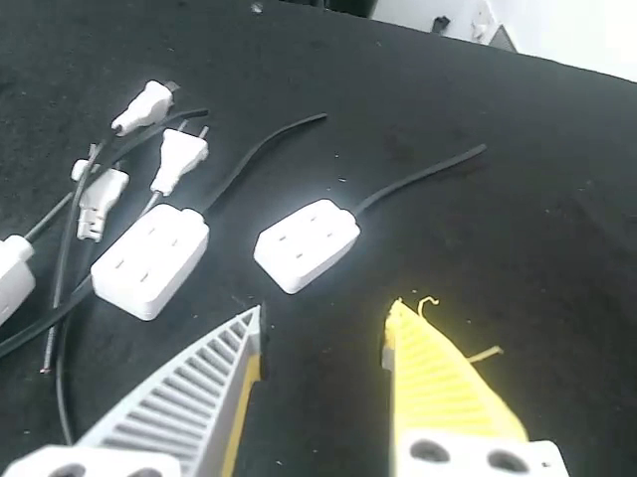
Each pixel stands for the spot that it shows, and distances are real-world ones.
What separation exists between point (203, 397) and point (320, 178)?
0.200m

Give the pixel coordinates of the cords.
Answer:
(418, 176)

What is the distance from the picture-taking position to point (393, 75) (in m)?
0.357

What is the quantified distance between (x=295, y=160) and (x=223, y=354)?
190 millimetres

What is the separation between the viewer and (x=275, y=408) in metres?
0.190

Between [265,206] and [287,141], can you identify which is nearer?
[265,206]

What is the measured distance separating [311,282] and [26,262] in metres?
0.129

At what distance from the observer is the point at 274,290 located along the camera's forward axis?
0.221m

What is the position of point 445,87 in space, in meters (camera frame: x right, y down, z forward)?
(0.110, -0.117, 0.363)

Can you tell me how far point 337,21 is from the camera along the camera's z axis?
0.386 m

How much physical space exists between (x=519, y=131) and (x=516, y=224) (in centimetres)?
9.9

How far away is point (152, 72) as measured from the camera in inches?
11.55

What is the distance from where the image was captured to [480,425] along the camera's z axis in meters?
0.083

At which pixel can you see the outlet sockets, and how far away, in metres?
(307, 245), 0.216 metres

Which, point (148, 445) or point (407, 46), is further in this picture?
point (407, 46)

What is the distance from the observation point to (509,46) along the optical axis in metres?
1.061

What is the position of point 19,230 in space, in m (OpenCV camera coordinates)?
(-0.131, -0.002, 0.207)

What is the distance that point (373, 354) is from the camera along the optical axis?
215 millimetres

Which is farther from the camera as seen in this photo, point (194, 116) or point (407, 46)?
point (407, 46)
